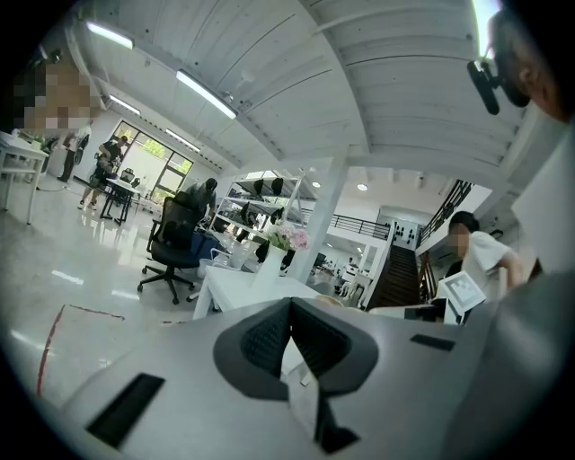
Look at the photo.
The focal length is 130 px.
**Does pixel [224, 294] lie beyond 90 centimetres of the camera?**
no

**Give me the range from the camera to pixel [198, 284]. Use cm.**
It's about 151 centimetres away.

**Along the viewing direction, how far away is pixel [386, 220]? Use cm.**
It's roughly 658 centimetres from the lens.

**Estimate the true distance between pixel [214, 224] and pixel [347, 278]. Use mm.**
~5619 millimetres

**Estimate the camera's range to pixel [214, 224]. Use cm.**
It's about 295 centimetres away.

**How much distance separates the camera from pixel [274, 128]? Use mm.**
The camera is 2190 millimetres from pixel [274, 128].

